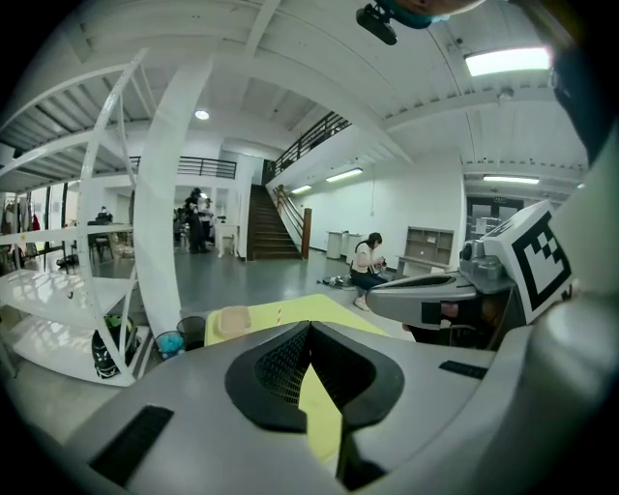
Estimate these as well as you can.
(1) Which one is more in the foreground, the spot at (270, 143) or the container @ (234, 320)? Tell me briefly.
Solution: It's the container @ (234, 320).
(2) How far into the scene is the spot at (349, 199), counting from the camera? Measure in m. Tell me briefly.
Solution: Depth: 3.88 m.
(3) Which is nearest the camera out of the spot at (335, 138) and the spot at (210, 276)? Tell me briefly.
Solution: The spot at (210, 276), I think.
(4) Give me the range from the camera to the spot at (328, 155). Measure in m. Tell me briefly.
Solution: It's roughly 2.92 m from the lens.
(5) I'd like the distance from the camera to the spot at (271, 326). Measure in m. Tell me briefly.
Solution: Approximately 0.55 m.
(6) how far is it the spot at (349, 199) to the container @ (234, 320)
Measure in m. Tell me briefly.
Solution: Roughly 4.01 m in a straight line.
